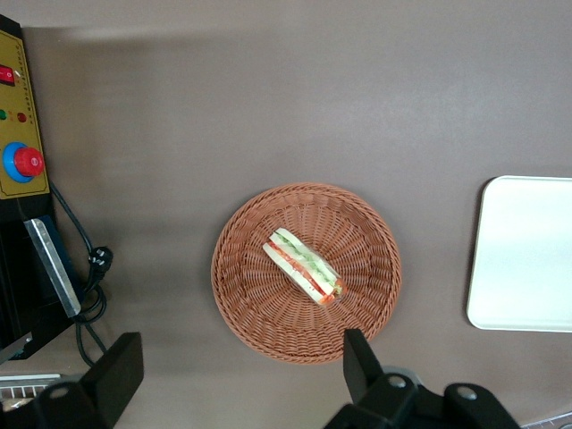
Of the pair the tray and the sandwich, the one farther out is the tray.
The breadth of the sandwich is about 5cm.
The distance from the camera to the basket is 59cm.
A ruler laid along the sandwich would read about 14cm.
